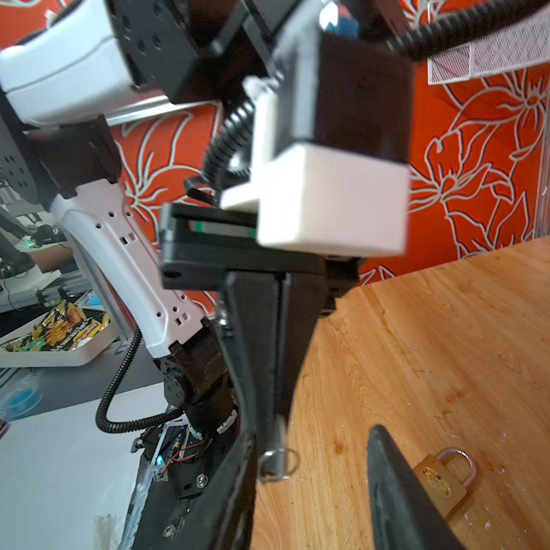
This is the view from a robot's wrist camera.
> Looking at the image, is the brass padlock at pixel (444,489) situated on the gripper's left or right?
right
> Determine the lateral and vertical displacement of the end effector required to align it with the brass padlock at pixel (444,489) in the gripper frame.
right 13.3 cm / down 23.8 cm
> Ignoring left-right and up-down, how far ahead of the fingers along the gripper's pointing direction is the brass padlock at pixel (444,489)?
11.7 cm
